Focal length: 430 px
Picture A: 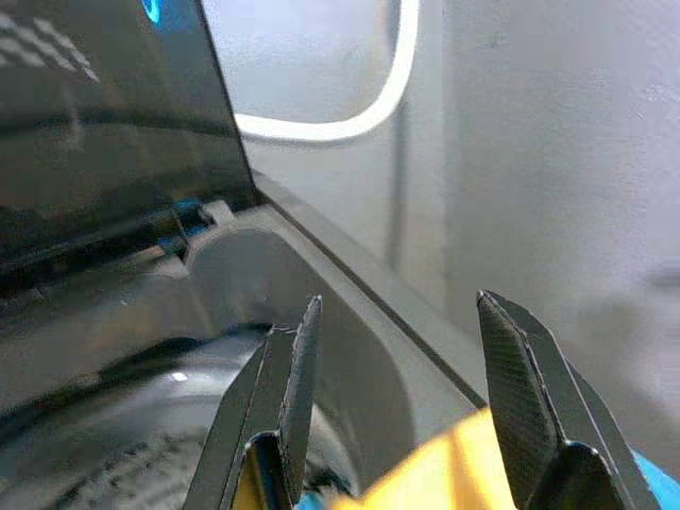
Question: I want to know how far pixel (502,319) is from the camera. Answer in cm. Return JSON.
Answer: {"answer_cm": 9.3}

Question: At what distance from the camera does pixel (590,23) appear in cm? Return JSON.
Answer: {"answer_cm": 44.7}

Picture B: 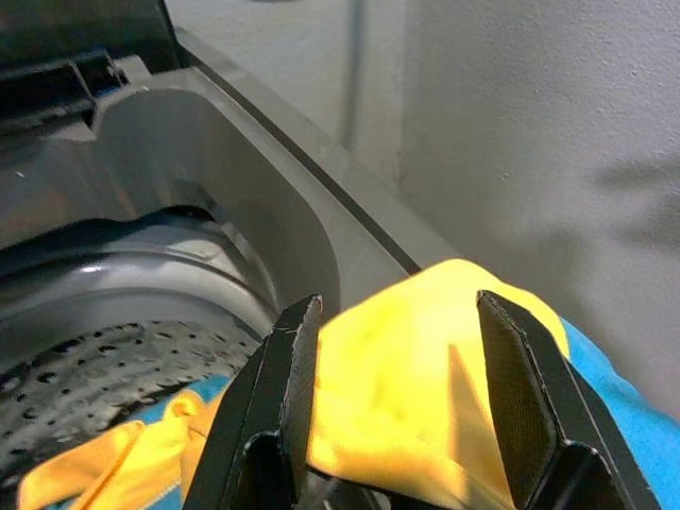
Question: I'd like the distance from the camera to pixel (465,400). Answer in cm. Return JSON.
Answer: {"answer_cm": 11.2}

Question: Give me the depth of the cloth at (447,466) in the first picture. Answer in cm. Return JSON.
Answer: {"answer_cm": 16.1}

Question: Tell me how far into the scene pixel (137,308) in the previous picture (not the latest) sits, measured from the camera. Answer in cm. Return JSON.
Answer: {"answer_cm": 32.8}

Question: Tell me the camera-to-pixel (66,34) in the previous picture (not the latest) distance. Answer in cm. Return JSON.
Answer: {"answer_cm": 26.8}

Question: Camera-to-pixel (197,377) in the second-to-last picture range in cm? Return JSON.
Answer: {"answer_cm": 41.9}

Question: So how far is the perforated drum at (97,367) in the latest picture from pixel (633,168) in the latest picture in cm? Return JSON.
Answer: {"answer_cm": 59.9}

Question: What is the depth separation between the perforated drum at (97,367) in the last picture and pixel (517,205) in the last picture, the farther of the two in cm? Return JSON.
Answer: {"answer_cm": 14.7}

